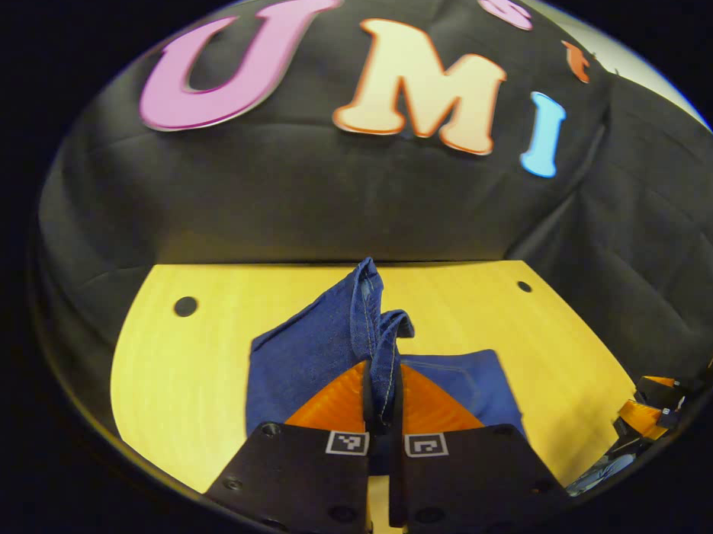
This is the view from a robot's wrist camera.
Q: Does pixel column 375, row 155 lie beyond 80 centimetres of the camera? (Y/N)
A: N
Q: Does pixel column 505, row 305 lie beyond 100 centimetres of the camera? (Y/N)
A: N
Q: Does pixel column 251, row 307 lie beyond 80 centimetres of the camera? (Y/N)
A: N
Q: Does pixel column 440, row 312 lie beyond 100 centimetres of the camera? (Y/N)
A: N
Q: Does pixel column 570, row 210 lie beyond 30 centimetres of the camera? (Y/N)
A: Y
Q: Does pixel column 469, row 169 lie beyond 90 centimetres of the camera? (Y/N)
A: N
